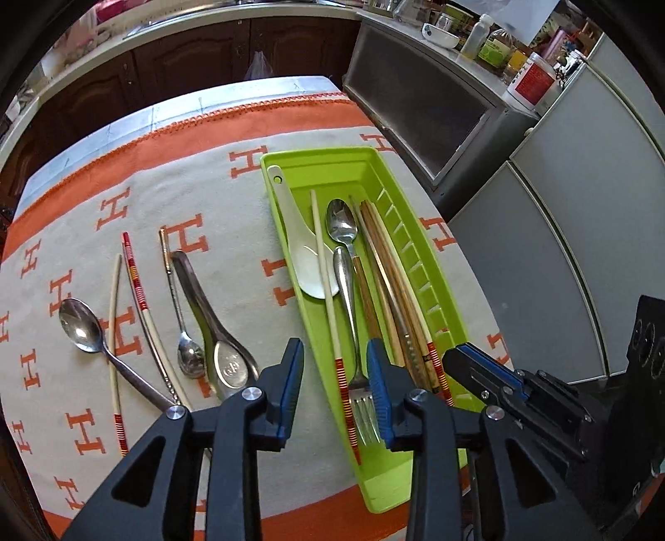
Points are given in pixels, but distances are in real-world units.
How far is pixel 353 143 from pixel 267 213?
0.161 m

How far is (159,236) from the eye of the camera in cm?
20.4

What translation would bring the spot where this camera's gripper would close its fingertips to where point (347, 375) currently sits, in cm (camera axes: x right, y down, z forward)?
(1.3, 3.9, 6.3)

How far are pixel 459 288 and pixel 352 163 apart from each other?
172mm

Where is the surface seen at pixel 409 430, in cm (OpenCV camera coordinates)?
(2.5, 4.7, 6.9)

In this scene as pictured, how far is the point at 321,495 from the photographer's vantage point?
0.501ft

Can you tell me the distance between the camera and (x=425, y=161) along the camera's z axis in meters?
0.626

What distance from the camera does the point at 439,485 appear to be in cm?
4.2

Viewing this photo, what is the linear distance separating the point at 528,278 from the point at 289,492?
610mm

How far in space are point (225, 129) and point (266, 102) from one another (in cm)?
9.4

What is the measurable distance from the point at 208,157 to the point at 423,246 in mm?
255

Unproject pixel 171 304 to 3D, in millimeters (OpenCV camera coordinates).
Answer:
(-136, 18, 187)

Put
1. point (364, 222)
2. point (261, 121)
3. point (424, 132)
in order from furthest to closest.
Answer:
point (424, 132), point (261, 121), point (364, 222)

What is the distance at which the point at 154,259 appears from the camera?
0.197 m

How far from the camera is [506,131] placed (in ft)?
1.308

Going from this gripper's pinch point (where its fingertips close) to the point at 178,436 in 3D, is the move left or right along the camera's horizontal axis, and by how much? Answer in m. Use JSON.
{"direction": "left", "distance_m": 0.044}

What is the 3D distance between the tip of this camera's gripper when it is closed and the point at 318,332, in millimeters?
72

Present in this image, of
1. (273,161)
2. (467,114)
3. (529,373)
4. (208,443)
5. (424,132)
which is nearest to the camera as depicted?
(208,443)

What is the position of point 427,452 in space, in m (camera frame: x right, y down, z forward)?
(0.026, 0.045, 0.054)

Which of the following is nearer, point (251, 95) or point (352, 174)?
point (352, 174)

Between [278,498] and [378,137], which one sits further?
[378,137]

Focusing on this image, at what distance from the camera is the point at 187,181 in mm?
233

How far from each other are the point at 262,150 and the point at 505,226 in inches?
21.19

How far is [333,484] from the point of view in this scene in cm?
15.8

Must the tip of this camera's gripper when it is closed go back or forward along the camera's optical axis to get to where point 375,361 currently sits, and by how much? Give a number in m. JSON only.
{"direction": "back", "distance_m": 0.024}

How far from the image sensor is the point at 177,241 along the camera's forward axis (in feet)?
0.682

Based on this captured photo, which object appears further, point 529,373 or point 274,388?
point 529,373
